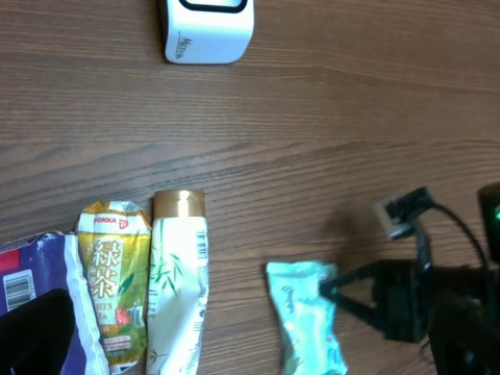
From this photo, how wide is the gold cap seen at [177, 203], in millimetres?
Probably around 24 mm.
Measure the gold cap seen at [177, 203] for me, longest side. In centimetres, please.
4.7 cm.
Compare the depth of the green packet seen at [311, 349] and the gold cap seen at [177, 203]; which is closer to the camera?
The gold cap, by the look of it.
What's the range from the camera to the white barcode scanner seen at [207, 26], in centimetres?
Roughly 32.9 cm.
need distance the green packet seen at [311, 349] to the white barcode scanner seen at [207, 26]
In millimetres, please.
Best guess: 343 mm.
